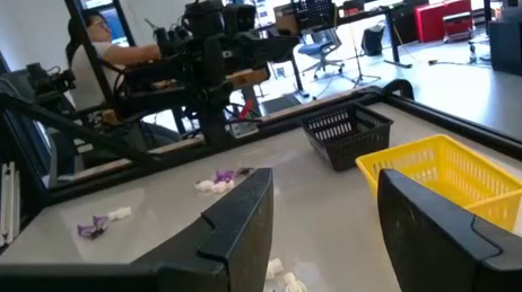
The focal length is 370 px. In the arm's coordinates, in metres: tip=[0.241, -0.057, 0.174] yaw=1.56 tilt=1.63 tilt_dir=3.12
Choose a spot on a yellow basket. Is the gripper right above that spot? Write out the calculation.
Yellow basket: at (435, 161)
Going straight down, the gripper lands: below the image
Offset right in the image ≈ 0.119 m
Offset up in the image ≈ 0.308 m
Image right, in the arm's axes = (cos(yaw), sin(yaw)) = (cos(1.56), sin(1.56)) = (0.011, 1.000)
Image up, in the arm's axes = (-sin(yaw), cos(yaw)) = (-1.000, 0.011)
Move = offset right × image right + offset up × image up = 0.119 × (0.011, 1.000) + 0.308 × (-1.000, 0.011) = (-0.307, 0.122) m
Target = tip + move = (0.241, -0.057) + (-0.307, 0.122) = (-0.066, 0.065) m
Distance to move = √((-0.307)² + 0.122²) = 0.330 m
Lined up (within 0.02 m)? 0.330 ≥ 0.02, so no
